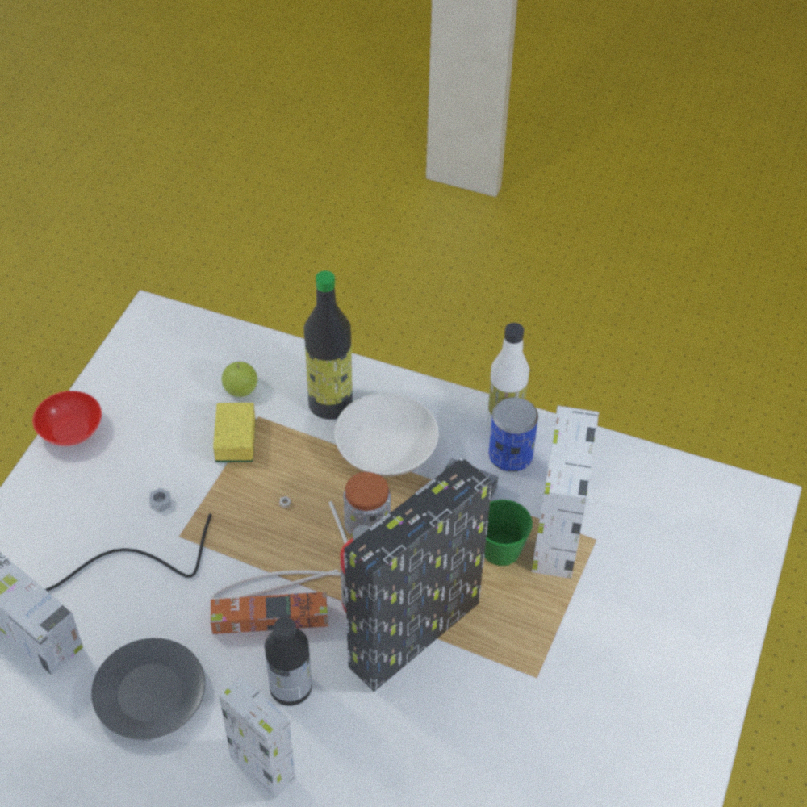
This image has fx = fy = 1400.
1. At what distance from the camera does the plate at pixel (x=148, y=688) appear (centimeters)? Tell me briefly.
202 cm from the camera.
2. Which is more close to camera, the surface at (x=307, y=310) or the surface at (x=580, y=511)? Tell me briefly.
The surface at (x=580, y=511) is closest.
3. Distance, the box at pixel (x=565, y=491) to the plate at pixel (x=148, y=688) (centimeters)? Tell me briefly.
I get 67 cm.
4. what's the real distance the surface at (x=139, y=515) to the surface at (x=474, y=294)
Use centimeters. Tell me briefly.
About 139 cm apart.
